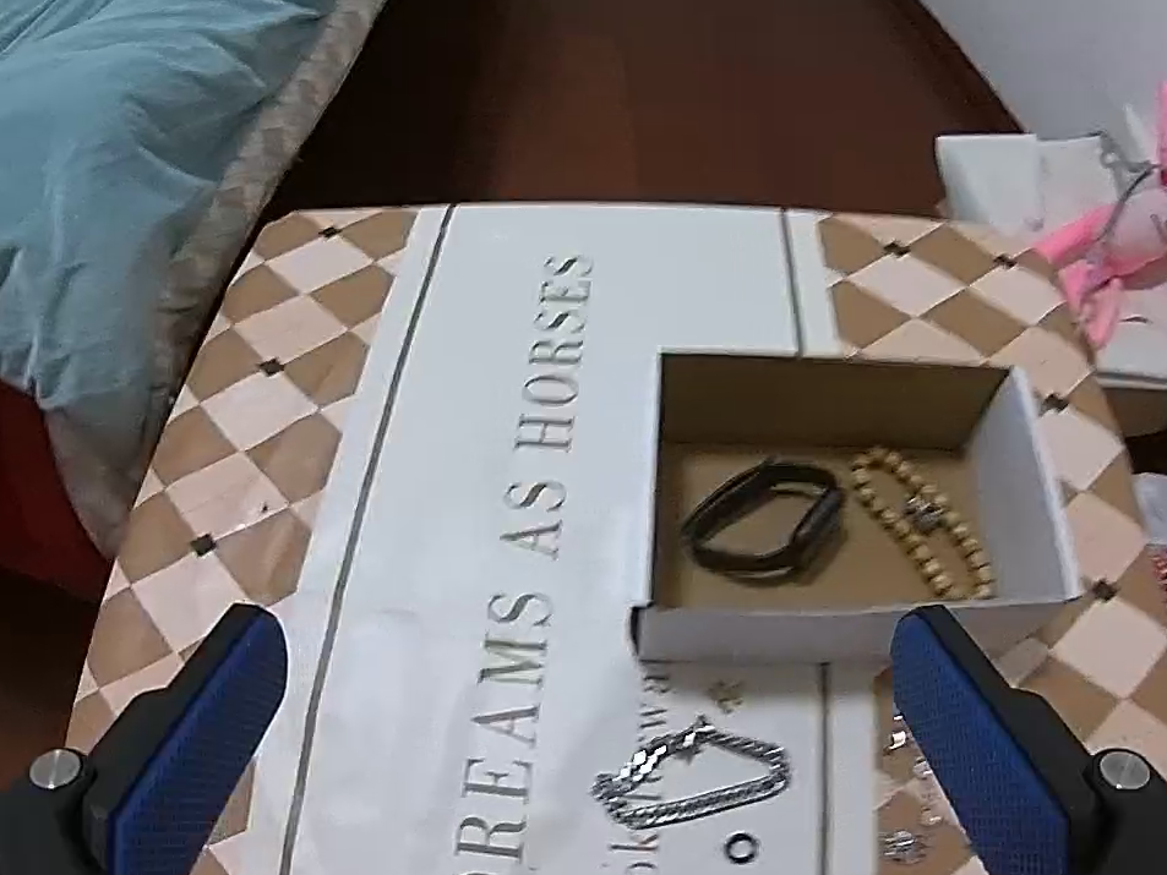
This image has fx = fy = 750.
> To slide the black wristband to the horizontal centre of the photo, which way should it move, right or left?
left
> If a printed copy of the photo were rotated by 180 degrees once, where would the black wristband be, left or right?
left
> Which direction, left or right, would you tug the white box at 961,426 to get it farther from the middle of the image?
right
